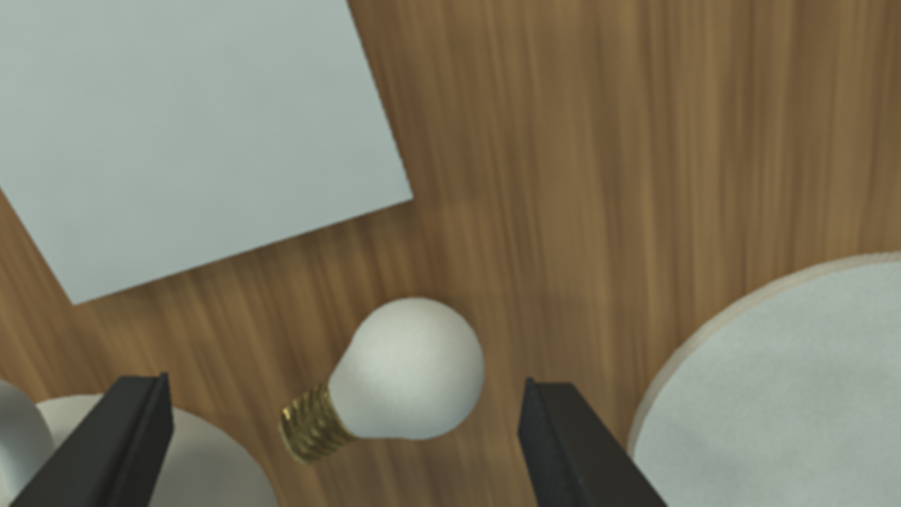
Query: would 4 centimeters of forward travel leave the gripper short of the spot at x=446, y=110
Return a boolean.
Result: false
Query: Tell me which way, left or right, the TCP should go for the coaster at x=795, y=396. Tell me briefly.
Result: Easy: right.
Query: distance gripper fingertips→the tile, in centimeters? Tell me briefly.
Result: Something like 7.2 centimeters.
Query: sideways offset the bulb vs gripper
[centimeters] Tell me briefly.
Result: From here, 0.8 centimeters right.
